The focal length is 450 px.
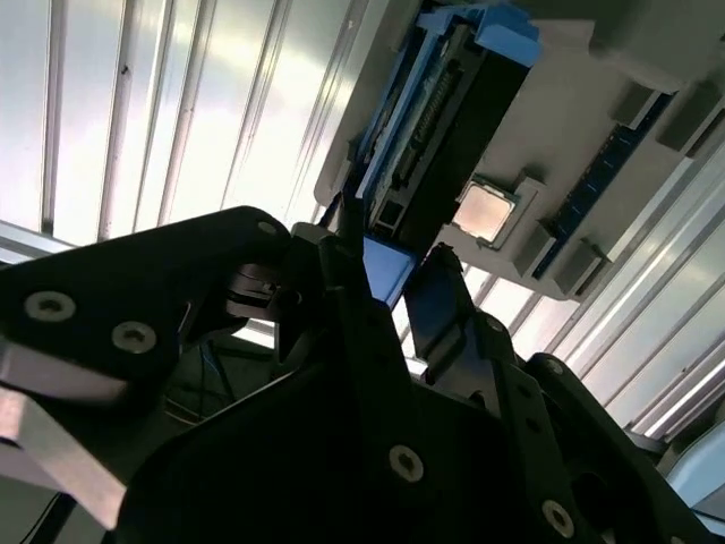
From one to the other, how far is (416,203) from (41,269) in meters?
0.103

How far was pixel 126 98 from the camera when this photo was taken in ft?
0.923

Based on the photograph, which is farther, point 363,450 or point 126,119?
point 126,119

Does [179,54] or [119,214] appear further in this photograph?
[119,214]

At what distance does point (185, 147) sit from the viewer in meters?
0.296

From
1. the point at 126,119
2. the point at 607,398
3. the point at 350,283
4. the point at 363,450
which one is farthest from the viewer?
the point at 607,398

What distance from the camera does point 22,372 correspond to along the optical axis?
61mm

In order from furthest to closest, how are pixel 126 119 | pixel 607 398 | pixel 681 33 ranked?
pixel 607 398, pixel 126 119, pixel 681 33

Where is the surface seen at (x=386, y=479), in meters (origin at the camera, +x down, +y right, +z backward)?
(0.028, 0.004, -0.060)

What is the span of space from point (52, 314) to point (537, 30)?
0.414ft

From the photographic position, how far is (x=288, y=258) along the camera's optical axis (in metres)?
0.107

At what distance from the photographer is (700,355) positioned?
37.2 cm

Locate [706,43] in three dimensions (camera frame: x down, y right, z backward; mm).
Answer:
(-65, 99, -128)

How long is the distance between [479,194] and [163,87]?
0.210 m

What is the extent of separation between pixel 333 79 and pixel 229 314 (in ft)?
0.694

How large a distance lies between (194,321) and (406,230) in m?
0.078

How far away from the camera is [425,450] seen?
6.7 centimetres

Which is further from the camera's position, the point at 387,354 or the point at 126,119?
the point at 126,119

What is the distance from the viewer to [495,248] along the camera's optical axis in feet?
1.003

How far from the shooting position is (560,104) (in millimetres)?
268

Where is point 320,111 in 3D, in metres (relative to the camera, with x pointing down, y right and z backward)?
(-0.099, -0.025, -0.282)

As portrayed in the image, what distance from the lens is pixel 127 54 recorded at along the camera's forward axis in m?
0.268
